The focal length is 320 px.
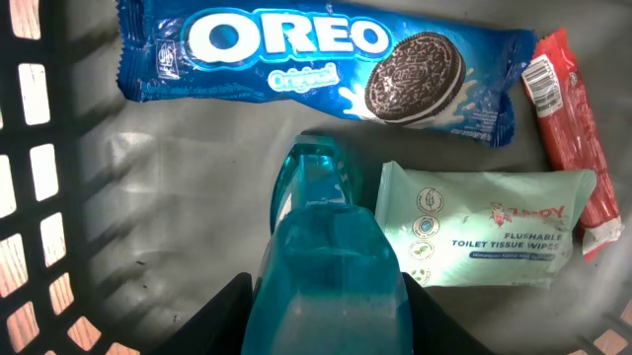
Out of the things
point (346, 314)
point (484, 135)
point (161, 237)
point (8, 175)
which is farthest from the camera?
point (161, 237)

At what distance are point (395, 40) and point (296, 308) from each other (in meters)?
0.13

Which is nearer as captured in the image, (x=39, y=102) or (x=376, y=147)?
(x=39, y=102)

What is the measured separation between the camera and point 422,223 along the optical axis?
0.17 meters

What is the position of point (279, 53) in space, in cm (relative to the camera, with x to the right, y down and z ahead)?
(-1.7, -5.4, 13.9)

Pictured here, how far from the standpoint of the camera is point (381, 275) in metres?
0.07

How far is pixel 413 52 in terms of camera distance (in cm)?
14.8

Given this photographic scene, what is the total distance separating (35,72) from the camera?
0.440ft

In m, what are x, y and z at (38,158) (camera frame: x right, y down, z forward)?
(-0.124, -0.009, 0.141)

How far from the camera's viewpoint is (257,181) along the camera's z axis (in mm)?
185

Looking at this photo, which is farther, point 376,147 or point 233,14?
point 376,147

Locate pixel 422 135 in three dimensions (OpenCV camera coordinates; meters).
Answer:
(0.060, -0.024, 0.184)

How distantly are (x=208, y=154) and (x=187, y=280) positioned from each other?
83 millimetres

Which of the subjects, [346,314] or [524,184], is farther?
[524,184]

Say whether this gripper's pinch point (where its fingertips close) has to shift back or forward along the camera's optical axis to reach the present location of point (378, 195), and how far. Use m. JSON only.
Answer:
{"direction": "forward", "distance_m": 0.083}

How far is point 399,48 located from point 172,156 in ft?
0.43

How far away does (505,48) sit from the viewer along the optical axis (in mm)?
160

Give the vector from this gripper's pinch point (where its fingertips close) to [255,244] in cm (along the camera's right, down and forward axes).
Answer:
(-3.7, 0.7, 10.1)

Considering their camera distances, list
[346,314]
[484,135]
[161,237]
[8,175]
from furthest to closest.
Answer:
[161,237] → [484,135] → [8,175] → [346,314]

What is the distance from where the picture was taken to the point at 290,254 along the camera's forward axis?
0.245 ft

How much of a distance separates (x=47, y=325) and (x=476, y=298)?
253 millimetres

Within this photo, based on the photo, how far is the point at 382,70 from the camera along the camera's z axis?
0.15 metres

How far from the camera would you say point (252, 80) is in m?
0.14

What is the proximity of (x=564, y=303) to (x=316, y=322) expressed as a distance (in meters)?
0.25

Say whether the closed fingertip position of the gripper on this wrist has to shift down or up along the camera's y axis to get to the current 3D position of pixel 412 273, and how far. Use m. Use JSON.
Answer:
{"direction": "down", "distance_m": 0.021}

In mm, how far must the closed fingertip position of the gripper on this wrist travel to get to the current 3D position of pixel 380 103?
95

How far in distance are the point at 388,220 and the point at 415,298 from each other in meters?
0.10
